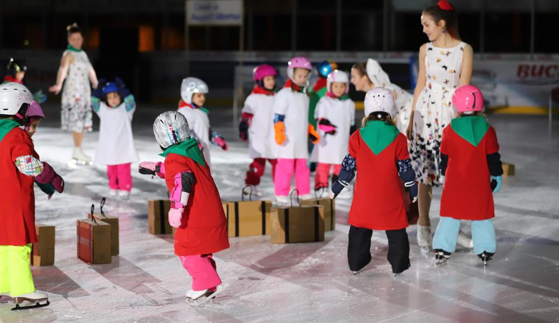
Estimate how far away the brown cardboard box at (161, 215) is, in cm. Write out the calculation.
Opposite edges: (159, 199), (159, 234)
Physical size ≈ 31.3 cm
Apparent size = 234 - 199 = 35 px
Focal length ≈ 1600 px
Depth = focal length * physical size / apparent size = 1600 * 31.3 / 35 = 1430.9 cm
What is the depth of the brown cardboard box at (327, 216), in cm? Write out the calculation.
Opposite edges: (300, 203), (335, 203)
Physical size ≈ 30.7 cm
Apparent size = 335 - 300 = 35 px
Depth = focal length * physical size / apparent size = 1600 * 30.7 / 35 = 1403.4 cm
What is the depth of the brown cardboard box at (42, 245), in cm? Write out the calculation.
Opposite edges: (44, 224), (42, 266)
Physical size ≈ 30.5 cm
Apparent size = sqrt((44 - 42)^2 + (266 - 224)^2) = 42 px
Depth = focal length * physical size / apparent size = 1600 * 30.5 / 42 = 1161.9 cm
